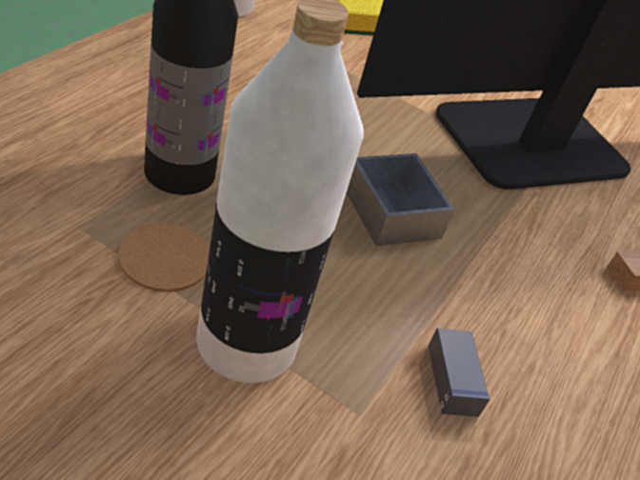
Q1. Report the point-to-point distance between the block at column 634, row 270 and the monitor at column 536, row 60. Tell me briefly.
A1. They're about 26.2 cm apart.

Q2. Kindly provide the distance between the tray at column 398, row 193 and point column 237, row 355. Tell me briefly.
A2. Estimated: 32.0 cm.

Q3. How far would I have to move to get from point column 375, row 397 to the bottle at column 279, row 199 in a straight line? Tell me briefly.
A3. Estimated: 23.2 cm.

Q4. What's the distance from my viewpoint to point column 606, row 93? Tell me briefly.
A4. Roughly 110.1 cm from the viewpoint.

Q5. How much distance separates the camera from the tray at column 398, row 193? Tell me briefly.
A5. Roughly 81.8 cm from the viewpoint.

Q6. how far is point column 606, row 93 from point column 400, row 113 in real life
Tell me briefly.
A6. The distance is about 36.1 cm.

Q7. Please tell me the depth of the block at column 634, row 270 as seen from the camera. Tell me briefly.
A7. 77.3 cm.

